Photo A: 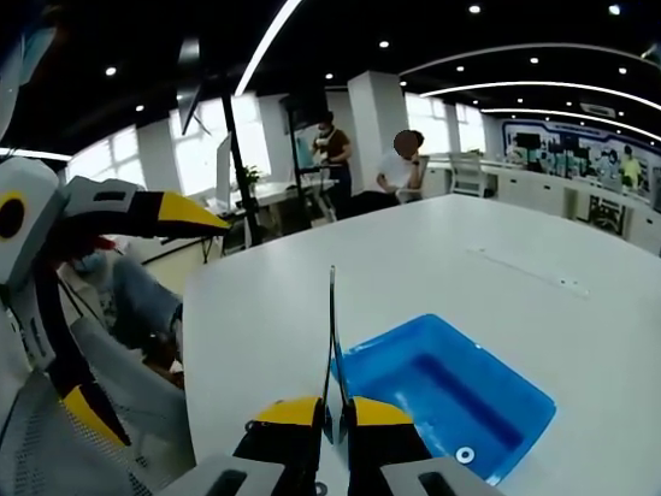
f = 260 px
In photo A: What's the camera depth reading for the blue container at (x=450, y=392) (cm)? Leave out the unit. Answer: 19.3
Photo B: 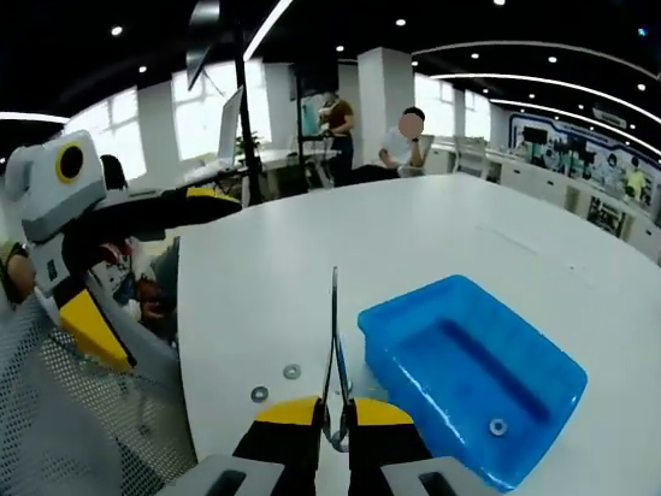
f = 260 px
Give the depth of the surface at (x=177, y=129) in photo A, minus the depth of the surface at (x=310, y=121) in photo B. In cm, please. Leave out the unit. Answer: 158.6
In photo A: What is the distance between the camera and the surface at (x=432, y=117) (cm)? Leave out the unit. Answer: 508.8
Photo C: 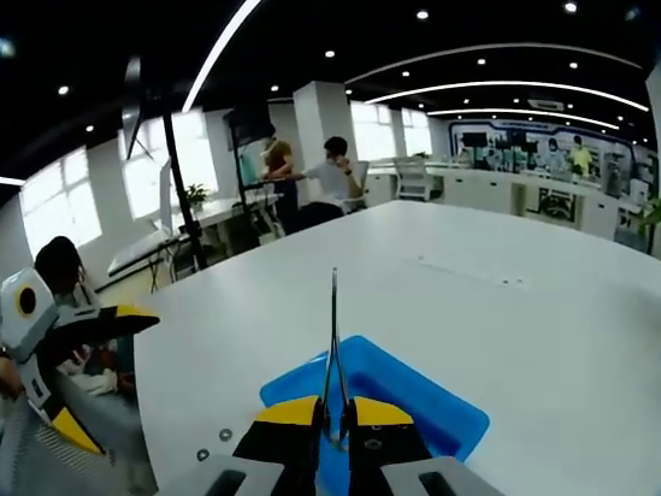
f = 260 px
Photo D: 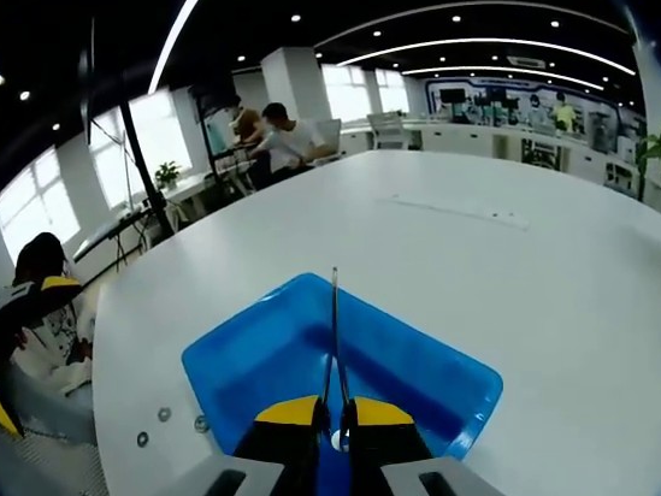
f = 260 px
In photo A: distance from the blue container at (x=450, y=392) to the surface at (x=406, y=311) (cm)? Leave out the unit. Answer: 15.2
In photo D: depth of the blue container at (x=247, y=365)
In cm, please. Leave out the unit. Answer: 17.8
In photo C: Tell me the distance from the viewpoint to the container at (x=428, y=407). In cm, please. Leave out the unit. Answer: 17.9
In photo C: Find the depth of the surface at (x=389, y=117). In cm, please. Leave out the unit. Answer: 576.9
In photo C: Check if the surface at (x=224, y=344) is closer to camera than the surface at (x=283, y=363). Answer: nope
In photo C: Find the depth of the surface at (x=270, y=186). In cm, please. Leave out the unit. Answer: 239.3
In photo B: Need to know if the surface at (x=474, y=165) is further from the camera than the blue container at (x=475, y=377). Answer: yep
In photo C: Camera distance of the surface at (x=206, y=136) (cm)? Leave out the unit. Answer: 375.0
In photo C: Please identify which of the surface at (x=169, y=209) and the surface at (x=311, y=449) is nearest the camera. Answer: surface at (x=311, y=449)
